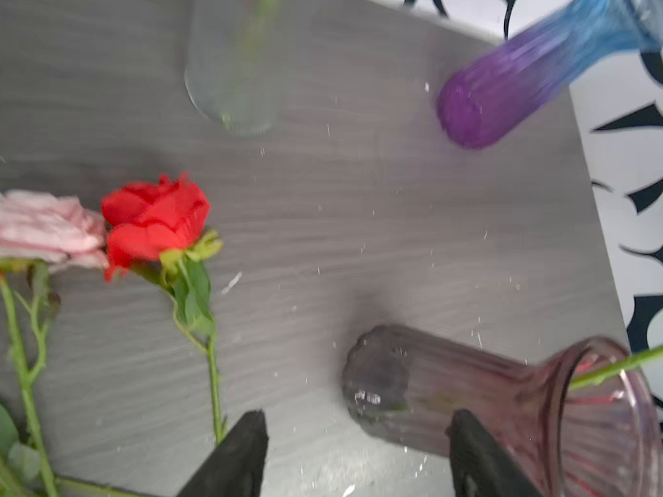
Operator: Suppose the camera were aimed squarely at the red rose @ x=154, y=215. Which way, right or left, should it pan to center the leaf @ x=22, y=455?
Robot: left
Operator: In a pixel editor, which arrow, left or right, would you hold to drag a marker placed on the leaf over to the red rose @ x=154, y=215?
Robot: right
